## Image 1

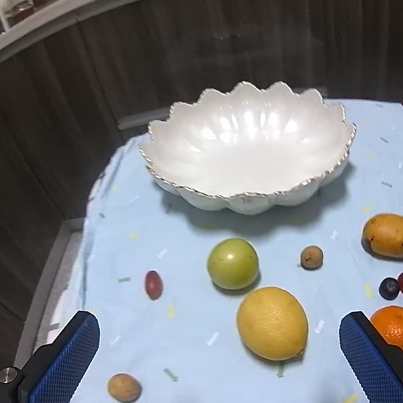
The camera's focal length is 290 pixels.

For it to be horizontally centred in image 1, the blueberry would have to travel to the left.
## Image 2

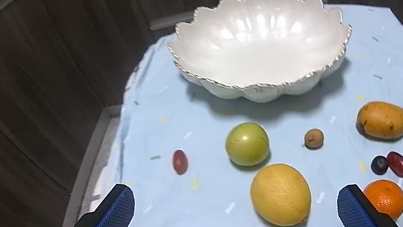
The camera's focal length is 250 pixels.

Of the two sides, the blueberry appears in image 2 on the right.
